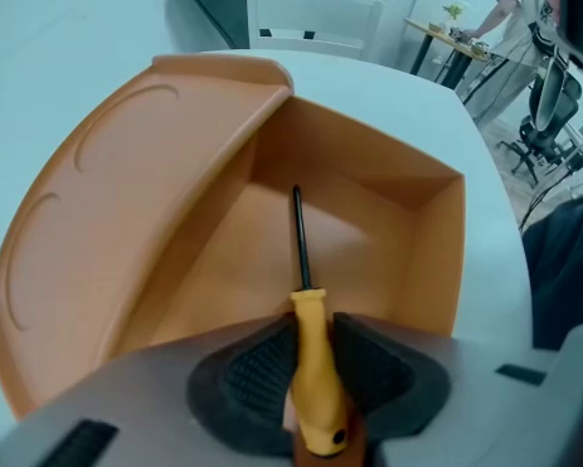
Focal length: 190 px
Looking at this photo, is the screwdriver at pixel (x=315, y=384) or the orange box at pixel (x=356, y=214) farther from where the picture was taken?
a: the screwdriver
b: the orange box
-> b
Point (x=154, y=121) and point (x=402, y=228): which is further from the camera?
a: point (x=402, y=228)
b: point (x=154, y=121)
-> a
Estimate depth: point (x=301, y=202).
a: 9 inches
b: 15 inches
c: 3 inches
d: 5 inches
-> d
